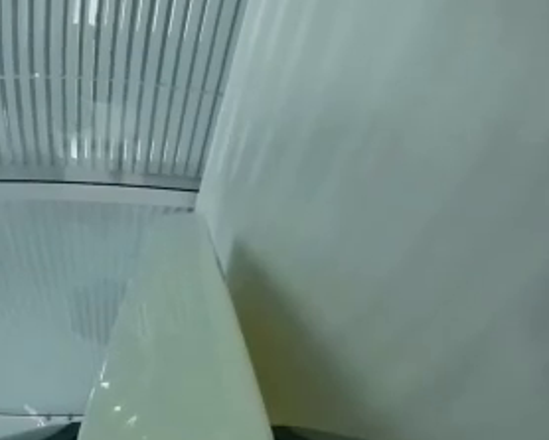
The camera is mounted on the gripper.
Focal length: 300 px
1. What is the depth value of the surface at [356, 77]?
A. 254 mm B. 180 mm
B.
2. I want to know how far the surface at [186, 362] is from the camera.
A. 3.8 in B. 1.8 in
A.
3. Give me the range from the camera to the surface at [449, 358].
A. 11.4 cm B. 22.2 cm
A.
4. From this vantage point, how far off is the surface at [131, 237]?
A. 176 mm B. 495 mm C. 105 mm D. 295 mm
B.
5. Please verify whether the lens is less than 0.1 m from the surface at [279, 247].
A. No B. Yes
A.
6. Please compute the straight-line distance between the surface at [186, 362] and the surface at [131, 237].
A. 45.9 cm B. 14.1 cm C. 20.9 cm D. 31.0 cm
A.
